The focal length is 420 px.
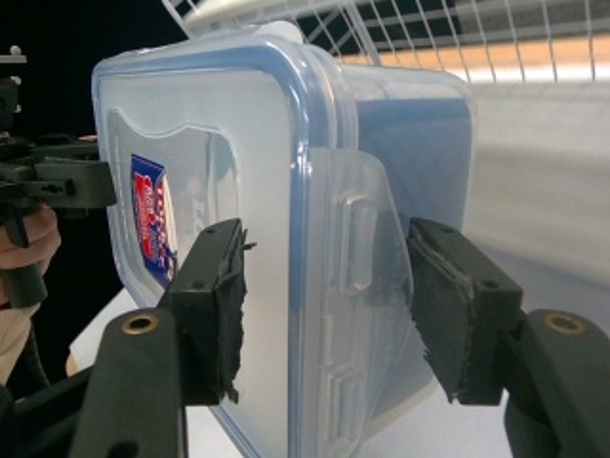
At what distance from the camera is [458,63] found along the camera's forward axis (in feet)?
1.352

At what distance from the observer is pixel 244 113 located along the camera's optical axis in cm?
10.0

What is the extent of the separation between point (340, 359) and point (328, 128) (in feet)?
0.163

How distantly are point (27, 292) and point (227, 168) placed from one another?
0.805ft

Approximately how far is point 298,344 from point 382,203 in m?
0.035

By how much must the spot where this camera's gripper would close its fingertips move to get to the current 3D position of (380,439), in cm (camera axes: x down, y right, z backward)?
(12.1, 4.0, -13.8)

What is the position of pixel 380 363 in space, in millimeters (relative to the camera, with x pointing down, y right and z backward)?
(33, 18, -101)

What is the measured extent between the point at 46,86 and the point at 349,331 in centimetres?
113.8

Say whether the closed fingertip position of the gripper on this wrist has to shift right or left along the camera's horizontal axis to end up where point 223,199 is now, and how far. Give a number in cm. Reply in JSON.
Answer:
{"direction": "left", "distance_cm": 3.1}

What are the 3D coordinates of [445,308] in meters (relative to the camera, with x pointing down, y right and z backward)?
(0.015, 0.027, -0.080)

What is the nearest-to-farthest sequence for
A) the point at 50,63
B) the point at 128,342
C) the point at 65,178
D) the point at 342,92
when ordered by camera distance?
the point at 128,342, the point at 342,92, the point at 65,178, the point at 50,63

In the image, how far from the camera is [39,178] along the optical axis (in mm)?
211

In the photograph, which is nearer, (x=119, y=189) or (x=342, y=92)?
(x=342, y=92)

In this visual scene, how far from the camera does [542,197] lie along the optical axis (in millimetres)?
276

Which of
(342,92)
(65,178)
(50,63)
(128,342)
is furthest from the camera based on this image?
(50,63)

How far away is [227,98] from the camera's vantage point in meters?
0.110

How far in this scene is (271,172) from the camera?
9.4 centimetres

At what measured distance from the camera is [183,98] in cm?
15.0

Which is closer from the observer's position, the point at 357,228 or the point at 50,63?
the point at 357,228

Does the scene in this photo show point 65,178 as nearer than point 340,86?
No

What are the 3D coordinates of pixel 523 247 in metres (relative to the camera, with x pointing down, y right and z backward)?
(0.011, 0.137, -0.265)

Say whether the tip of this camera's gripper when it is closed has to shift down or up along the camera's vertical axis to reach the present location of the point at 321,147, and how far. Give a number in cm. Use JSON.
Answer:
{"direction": "up", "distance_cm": 2.2}

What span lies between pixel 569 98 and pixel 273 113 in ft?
1.018

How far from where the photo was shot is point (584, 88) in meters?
0.311

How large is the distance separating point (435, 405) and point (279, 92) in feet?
0.734

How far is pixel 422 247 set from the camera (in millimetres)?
90

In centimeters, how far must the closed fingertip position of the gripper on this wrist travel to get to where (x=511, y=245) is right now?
20.3
